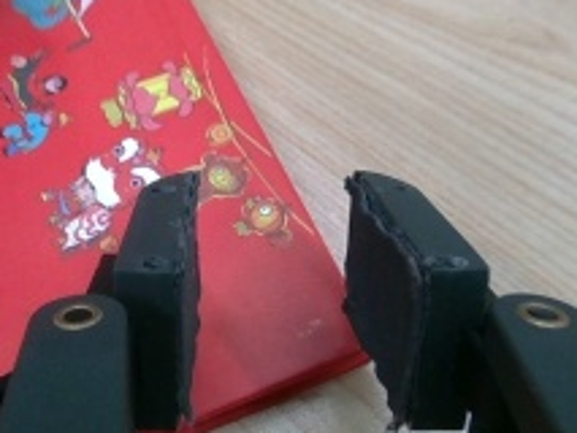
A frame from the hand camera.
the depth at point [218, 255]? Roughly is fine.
12 centimetres or so.
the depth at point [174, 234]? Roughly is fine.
8 centimetres or so.
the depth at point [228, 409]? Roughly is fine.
11 centimetres or so.
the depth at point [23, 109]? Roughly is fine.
14 centimetres or so.
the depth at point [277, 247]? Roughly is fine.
13 centimetres or so.
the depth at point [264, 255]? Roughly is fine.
12 centimetres or so.
